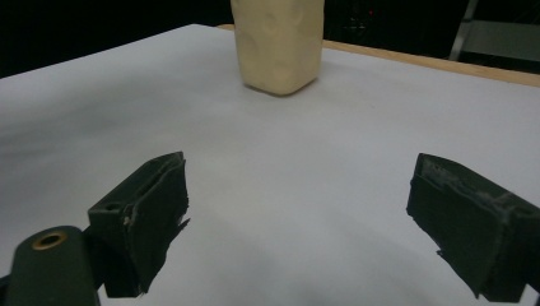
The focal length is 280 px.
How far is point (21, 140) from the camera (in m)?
0.288
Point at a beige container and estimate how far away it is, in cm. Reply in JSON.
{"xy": [278, 24], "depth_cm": 27.0}
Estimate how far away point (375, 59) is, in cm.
40.6
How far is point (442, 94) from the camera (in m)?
0.308
